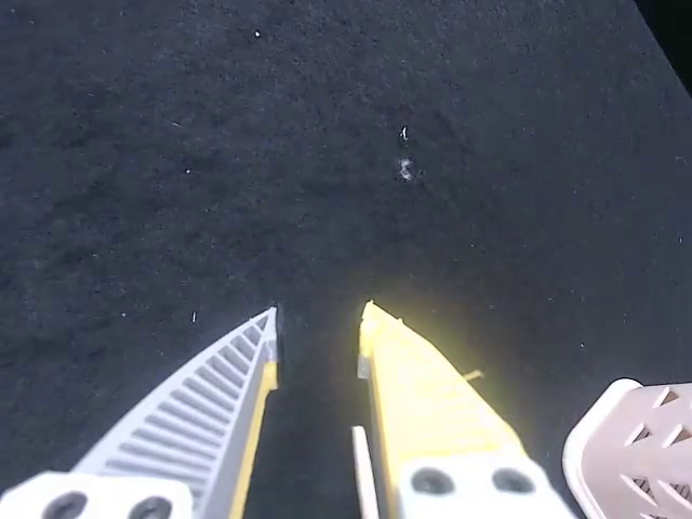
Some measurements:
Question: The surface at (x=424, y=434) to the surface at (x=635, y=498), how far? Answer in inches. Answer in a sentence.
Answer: The 3D distance between the surface at (x=424, y=434) and the surface at (x=635, y=498) comes to 6.3 inches.

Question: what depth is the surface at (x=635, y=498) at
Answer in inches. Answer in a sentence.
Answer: The picture puts the surface at (x=635, y=498) at a depth of 7.6 inches.

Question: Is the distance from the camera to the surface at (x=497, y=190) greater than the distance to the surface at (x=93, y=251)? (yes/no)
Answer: Yes.

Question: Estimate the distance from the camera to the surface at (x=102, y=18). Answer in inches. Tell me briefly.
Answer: The depth of the surface at (x=102, y=18) is 7.6 inches.

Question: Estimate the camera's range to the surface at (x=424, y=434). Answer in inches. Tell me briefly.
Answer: The surface at (x=424, y=434) is at a depth of 3.6 inches.

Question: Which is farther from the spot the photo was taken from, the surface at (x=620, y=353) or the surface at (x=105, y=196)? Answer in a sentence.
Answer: Comparing the surface at (x=105, y=196) and the surface at (x=620, y=353), the more distant object is the surface at (x=620, y=353).

